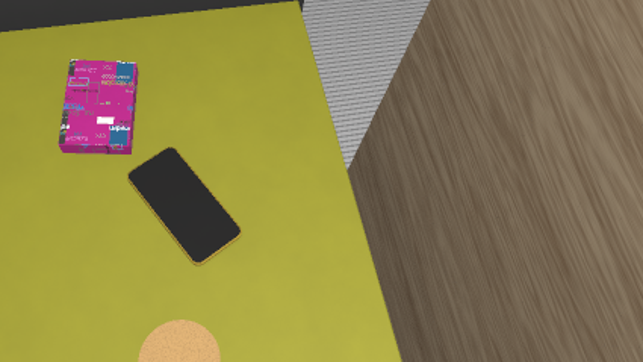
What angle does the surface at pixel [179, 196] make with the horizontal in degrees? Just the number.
0
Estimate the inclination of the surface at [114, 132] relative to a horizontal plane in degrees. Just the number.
0
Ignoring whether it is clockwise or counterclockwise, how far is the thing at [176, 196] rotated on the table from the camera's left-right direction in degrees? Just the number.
49
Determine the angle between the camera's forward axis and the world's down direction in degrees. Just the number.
27
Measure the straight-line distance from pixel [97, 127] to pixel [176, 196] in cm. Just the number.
13.9
